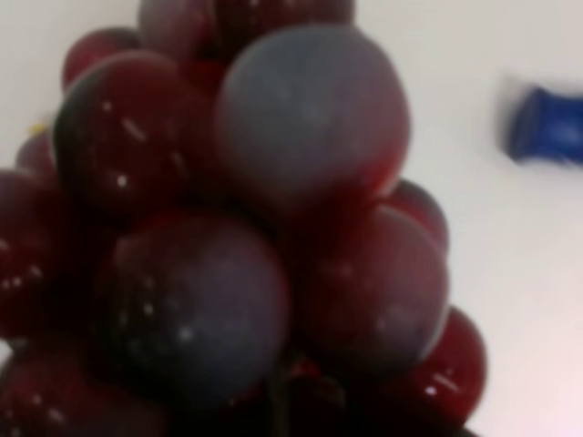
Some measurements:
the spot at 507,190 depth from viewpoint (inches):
14
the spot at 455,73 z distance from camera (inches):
15
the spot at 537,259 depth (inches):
14
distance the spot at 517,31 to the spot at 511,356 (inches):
8
